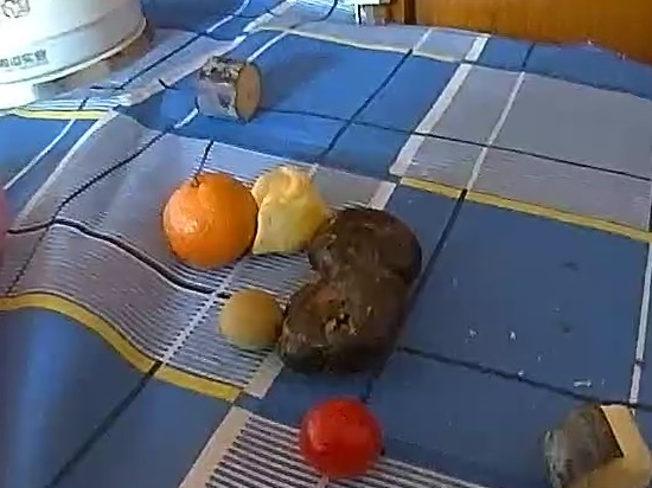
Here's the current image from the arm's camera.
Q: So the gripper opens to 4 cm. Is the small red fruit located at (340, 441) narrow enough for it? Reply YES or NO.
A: YES
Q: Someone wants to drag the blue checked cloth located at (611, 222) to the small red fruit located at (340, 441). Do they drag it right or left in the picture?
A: left
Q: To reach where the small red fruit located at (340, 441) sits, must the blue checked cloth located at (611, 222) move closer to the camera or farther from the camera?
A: closer
